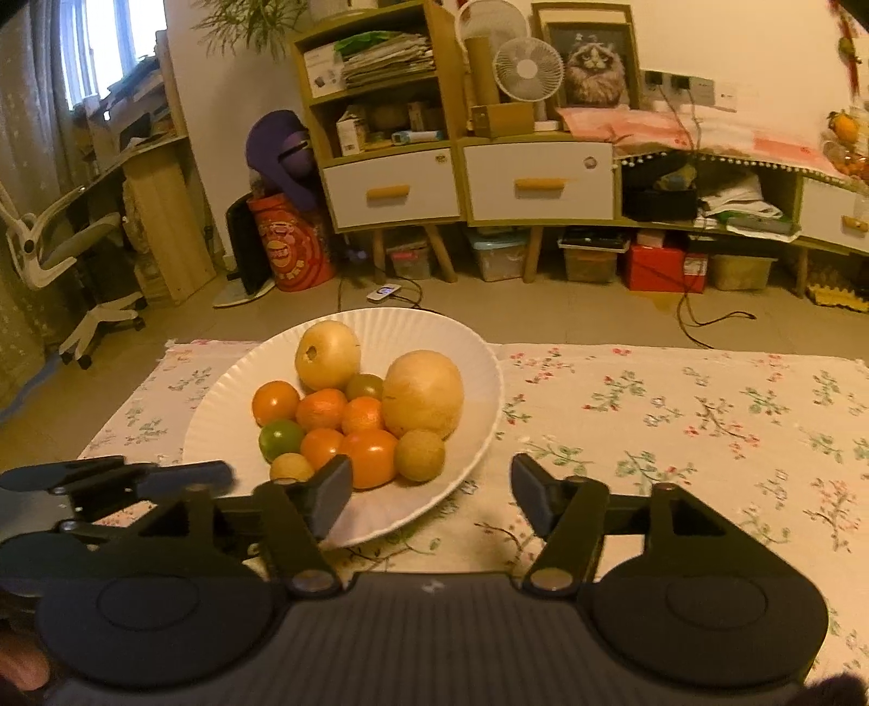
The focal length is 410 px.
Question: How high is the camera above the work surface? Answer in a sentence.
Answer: The camera is 18.5 cm above the work surface.

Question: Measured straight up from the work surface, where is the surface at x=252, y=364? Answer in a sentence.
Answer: Measured up from the work surface, the surface at x=252, y=364 is at 3.4 cm.

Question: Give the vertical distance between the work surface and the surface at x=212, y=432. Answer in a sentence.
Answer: Relative to the work surface, the height of the surface at x=212, y=432 is 2.9 cm.

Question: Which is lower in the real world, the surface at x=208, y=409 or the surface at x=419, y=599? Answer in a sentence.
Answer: The one that's lower is the surface at x=208, y=409.

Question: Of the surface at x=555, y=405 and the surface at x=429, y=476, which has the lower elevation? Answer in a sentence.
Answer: The one that's lower is the surface at x=555, y=405.

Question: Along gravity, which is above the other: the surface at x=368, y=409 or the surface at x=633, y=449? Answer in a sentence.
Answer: Of the surface at x=368, y=409 and the surface at x=633, y=449, the surface at x=368, y=409 is higher.

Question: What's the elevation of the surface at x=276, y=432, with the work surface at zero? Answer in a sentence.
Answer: The surface at x=276, y=432 is 3.1 cm above the work surface.

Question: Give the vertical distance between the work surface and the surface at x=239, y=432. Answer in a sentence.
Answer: Measured up from the work surface, the surface at x=239, y=432 is at 2.0 cm.

